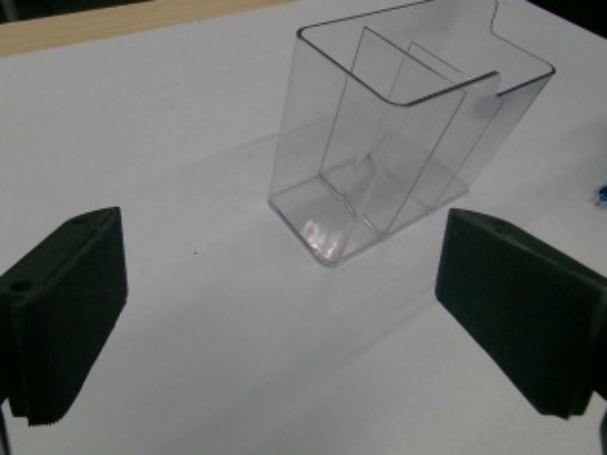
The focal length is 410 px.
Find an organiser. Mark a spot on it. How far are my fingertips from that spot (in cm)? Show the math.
Where the fingertips would meet: at (293, 235), depth ≈ 11.2 cm
Organiser: at (349, 175), depth ≈ 17.5 cm
Ahead = object depth - fingertip depth = 17.5 - 11.2 = 6.3 cm
Right of the fingertips ≈ 3.0 cm
Down from the fingertips ≈ -2.4 cm
Straight-line distance = √(ahead² + right² + down²) = √(6.3² + 3.0² + (-2.4)²) = 7.4 cm
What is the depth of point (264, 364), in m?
0.185
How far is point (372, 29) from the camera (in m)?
0.195
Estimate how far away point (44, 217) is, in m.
0.224
